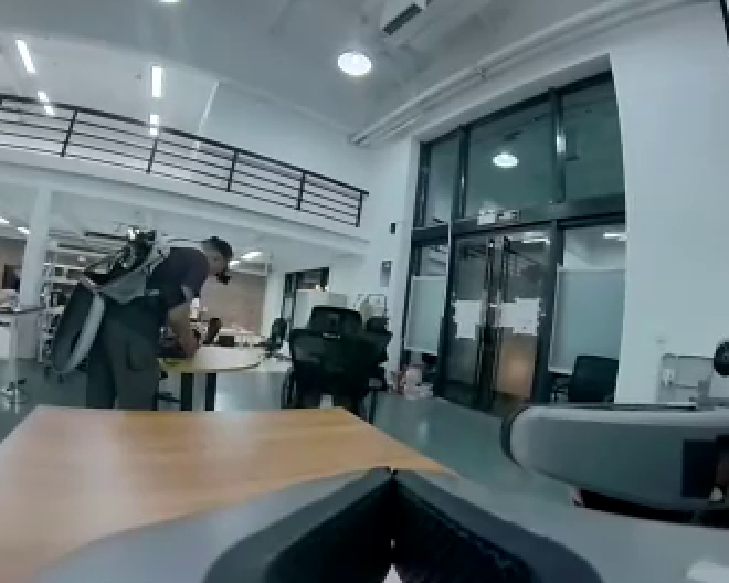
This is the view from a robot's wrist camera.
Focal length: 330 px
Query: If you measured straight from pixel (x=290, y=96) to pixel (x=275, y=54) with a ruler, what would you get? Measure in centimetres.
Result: 82.9 centimetres
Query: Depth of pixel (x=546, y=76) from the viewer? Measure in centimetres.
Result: 357.3 centimetres
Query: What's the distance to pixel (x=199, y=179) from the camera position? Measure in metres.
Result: 5.102 metres
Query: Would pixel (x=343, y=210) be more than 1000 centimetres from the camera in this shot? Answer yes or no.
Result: No
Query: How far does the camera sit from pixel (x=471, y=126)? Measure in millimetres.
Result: 5106 millimetres
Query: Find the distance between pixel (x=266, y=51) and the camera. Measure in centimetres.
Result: 515.6 centimetres
